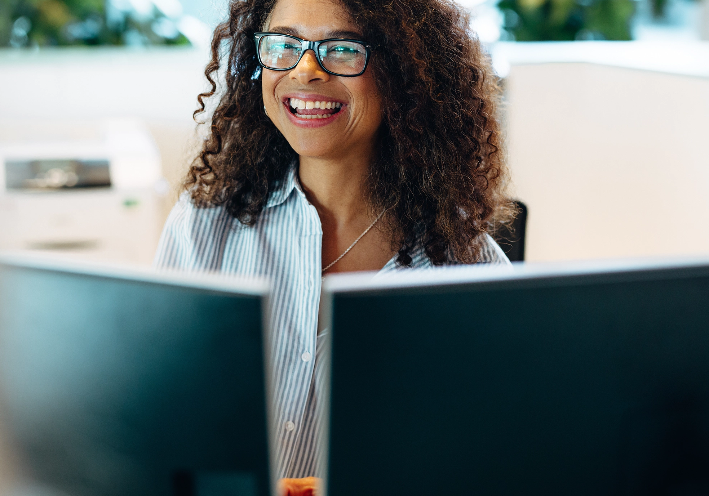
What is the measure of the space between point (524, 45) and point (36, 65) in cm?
190

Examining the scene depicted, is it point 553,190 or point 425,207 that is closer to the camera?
point 425,207

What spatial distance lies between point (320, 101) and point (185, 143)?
170cm

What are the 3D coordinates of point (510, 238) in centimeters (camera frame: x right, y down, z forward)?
(31, -2, 160)

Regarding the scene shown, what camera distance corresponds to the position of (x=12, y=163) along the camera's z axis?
245 cm

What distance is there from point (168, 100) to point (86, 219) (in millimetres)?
708

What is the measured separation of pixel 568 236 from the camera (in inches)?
99.4

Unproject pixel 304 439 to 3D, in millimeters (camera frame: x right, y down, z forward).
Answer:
(-73, 278, 1173)

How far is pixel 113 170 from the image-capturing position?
2496 mm

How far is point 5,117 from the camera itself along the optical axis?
2876 millimetres

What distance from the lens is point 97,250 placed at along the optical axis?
252 centimetres

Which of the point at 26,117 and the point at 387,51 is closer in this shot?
the point at 387,51

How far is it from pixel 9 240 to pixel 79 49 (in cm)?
160

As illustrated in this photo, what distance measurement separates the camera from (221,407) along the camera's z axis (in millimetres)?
557

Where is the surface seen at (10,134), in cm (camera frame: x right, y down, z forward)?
(-115, -38, 276)

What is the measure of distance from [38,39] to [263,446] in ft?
10.7

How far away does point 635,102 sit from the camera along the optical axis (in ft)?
7.03

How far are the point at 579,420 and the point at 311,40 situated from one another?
843mm

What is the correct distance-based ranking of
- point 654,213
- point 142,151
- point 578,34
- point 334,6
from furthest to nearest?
point 578,34 → point 142,151 → point 654,213 → point 334,6

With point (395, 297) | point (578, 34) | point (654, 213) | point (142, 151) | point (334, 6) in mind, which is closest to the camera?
point (395, 297)

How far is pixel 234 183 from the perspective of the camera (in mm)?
1369

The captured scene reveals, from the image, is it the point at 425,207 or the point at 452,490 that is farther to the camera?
the point at 425,207

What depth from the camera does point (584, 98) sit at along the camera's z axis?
94.6 inches
